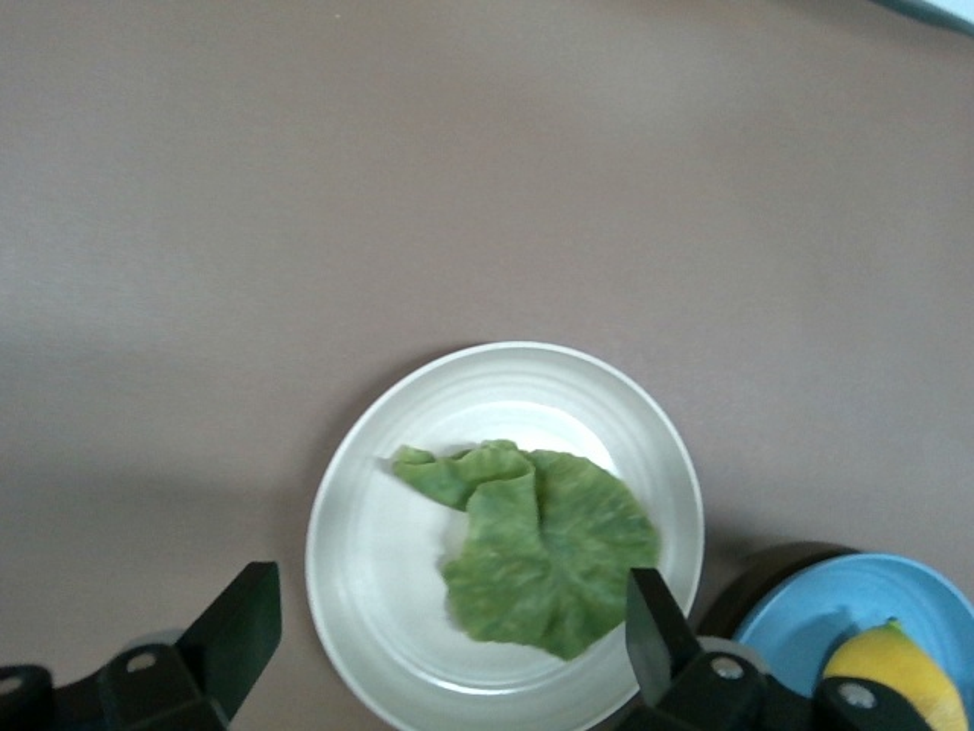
- fingertips to the lemon at (880, 654) (cm): 29.4
- fingertip move to the blue plate at (846, 594) (L/R, U/D, F/B) (cm; positive means right and up and forward): [+21.9, -8.4, +17.3]
